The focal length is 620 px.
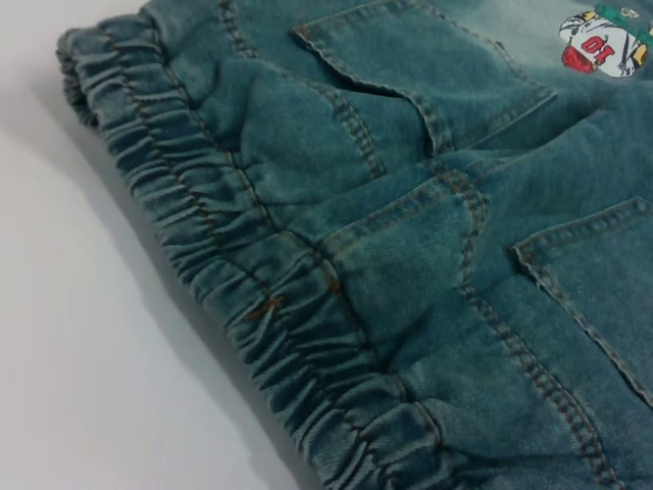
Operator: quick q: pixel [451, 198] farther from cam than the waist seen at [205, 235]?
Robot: yep
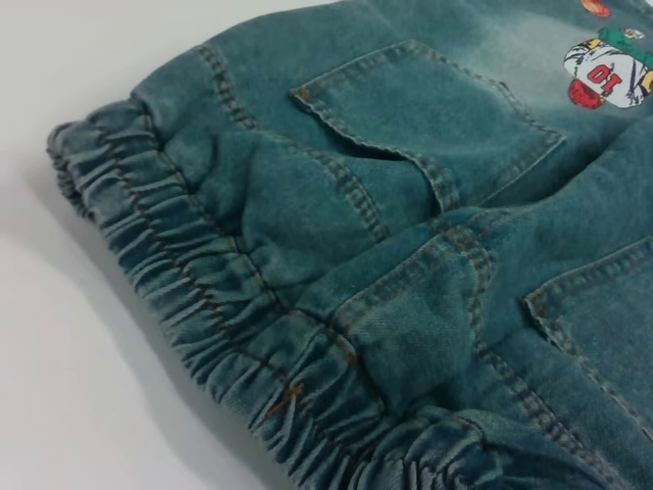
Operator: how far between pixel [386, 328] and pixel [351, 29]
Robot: roughly 193 mm
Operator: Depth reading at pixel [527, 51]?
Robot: roughly 417 mm
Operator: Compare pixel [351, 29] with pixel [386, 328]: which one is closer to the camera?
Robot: pixel [386, 328]
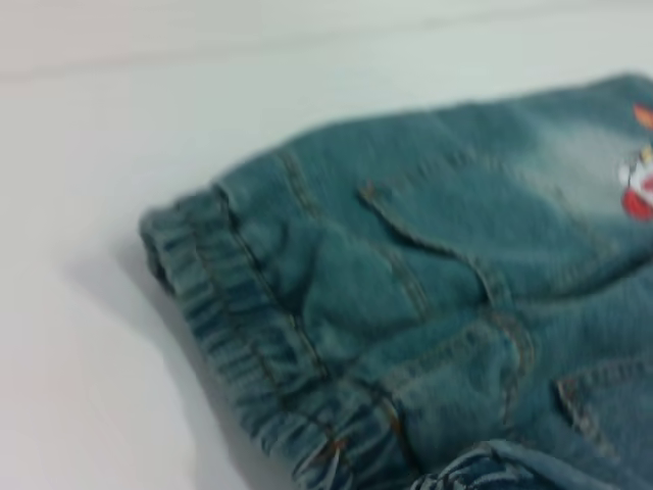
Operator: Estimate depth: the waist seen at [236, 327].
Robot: roughly 266 mm
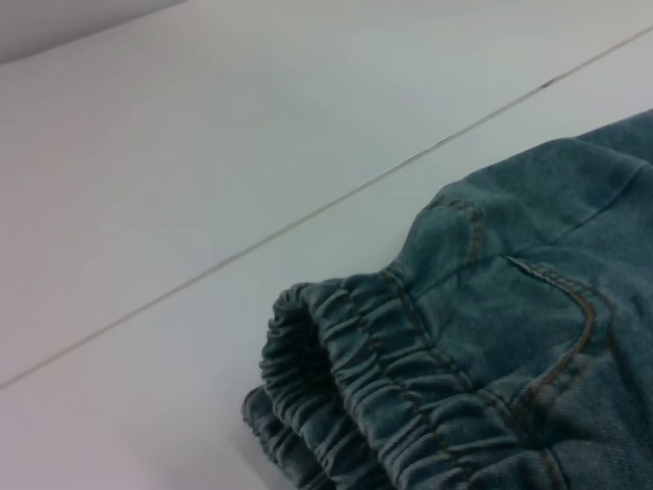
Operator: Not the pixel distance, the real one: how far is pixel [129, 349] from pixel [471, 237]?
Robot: roughly 172 mm
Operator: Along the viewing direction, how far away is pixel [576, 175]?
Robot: roughly 322 mm
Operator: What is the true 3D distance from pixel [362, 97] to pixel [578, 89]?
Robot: roughly 156 mm
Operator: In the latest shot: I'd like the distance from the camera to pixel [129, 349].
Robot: roughly 304 mm
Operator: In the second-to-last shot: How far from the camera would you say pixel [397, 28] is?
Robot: roughly 489 mm
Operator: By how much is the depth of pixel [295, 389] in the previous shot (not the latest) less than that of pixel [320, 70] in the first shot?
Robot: 62 mm
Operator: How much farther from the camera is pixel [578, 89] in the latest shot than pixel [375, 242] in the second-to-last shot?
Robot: 138 mm
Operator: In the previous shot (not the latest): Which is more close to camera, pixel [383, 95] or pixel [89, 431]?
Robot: pixel [89, 431]
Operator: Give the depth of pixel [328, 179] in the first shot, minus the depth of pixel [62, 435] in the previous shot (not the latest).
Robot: 40 mm
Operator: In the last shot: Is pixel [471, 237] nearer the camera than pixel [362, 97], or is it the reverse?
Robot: pixel [471, 237]
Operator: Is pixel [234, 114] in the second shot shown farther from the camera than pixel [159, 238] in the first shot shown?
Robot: yep
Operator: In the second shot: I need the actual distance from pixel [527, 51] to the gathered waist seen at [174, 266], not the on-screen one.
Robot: roughly 293 mm
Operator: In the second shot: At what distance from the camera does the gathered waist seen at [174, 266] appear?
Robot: roughly 246 mm
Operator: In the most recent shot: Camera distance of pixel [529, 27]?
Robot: roughly 551 mm
